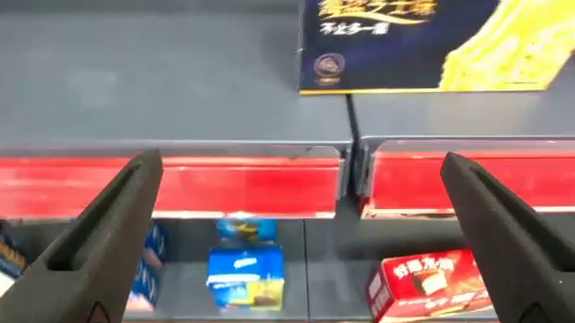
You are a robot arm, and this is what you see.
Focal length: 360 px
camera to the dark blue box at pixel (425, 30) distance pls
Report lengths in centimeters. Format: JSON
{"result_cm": 20.0}
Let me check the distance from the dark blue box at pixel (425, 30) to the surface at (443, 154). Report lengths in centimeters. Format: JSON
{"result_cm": 6.9}
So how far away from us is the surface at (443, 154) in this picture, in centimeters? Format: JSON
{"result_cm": 20.9}
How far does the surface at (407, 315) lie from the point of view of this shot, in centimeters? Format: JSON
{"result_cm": 50.6}
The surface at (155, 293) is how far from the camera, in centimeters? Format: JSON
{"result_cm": 53.2}
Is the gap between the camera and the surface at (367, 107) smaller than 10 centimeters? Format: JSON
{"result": false}
